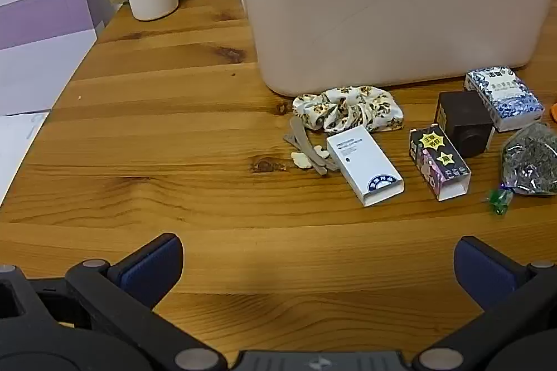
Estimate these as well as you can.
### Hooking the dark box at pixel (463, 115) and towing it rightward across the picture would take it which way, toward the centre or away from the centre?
away from the centre

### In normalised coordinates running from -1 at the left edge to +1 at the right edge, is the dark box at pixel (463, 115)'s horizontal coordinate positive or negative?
positive

